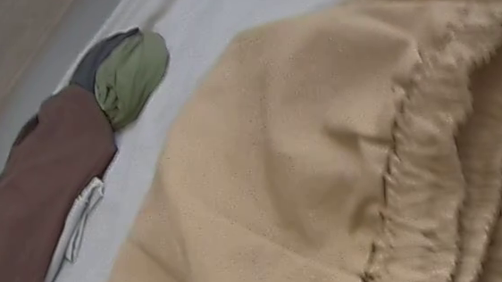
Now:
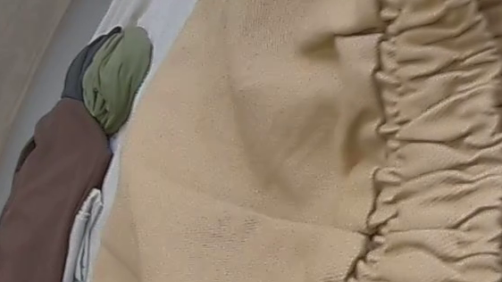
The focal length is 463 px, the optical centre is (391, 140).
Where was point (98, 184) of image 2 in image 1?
[100, 174]
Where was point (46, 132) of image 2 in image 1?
[51, 113]
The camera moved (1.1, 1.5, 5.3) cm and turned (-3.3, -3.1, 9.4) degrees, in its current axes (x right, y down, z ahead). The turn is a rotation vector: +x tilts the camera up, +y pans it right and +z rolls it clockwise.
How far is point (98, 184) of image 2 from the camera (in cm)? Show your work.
In image 1: (100, 174)
Lens distortion: too large to triangulate
Depth by eye ≈ 40.1 cm
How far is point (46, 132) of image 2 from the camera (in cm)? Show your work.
In image 1: (51, 113)
Lens distortion: too large to triangulate
Depth by eye ≈ 49.2 cm
